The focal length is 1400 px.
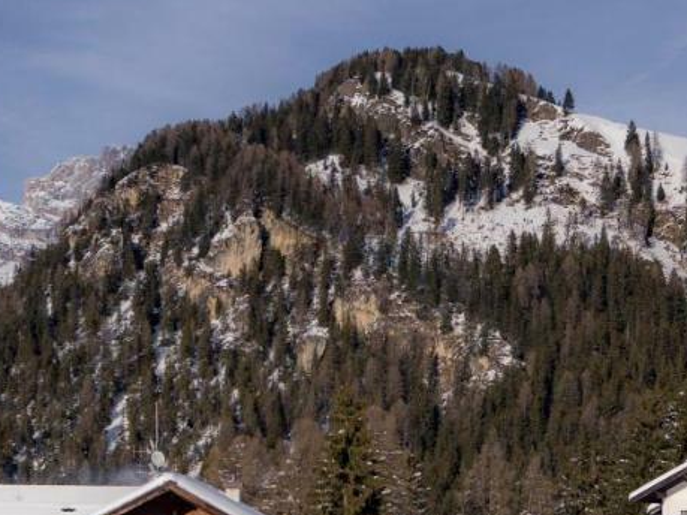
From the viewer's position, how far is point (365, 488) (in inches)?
2927

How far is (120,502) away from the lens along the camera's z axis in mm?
45755

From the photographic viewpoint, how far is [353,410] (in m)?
76.6

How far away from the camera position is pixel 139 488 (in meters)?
46.9

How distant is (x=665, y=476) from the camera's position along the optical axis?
76842 mm

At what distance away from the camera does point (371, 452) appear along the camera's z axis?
75.1 meters
